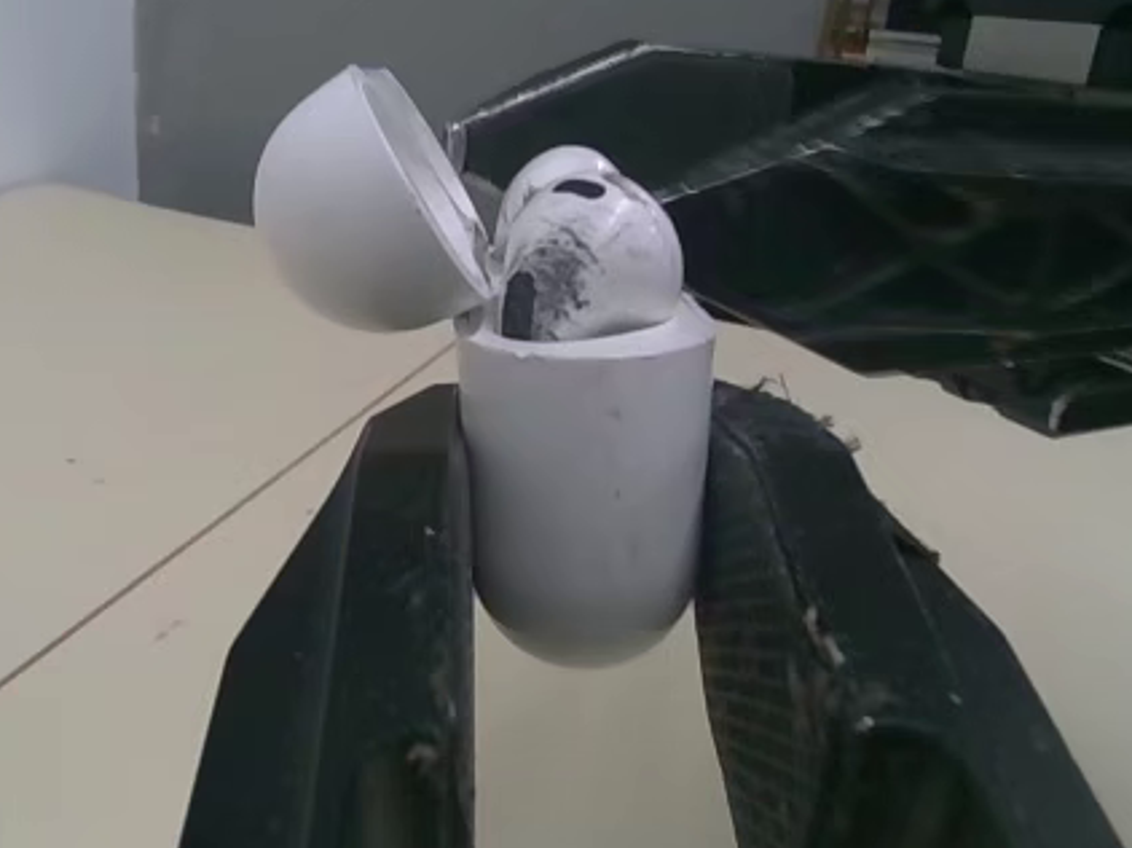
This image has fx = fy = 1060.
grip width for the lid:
16 mm.
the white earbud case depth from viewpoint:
77 mm.
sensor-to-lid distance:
77 mm.
